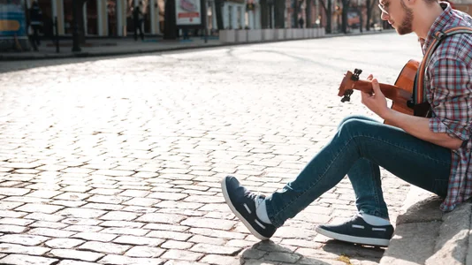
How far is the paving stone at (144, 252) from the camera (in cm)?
355.9
